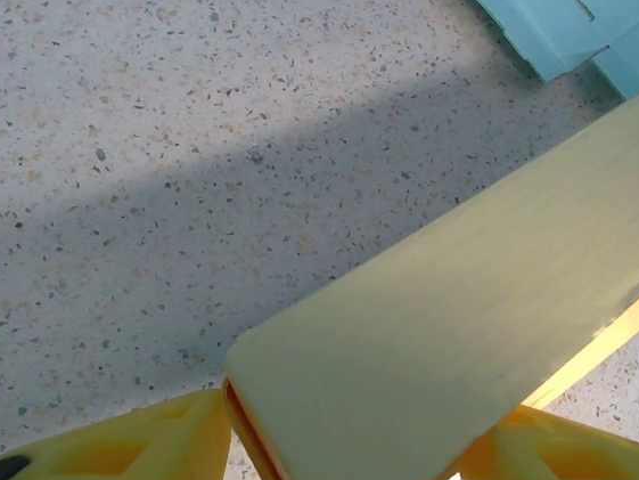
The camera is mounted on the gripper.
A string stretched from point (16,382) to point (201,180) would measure 10 cm.
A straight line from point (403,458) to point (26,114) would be 20 cm long.
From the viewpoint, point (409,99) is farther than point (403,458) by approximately 16 cm.
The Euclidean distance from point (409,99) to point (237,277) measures 13 cm.
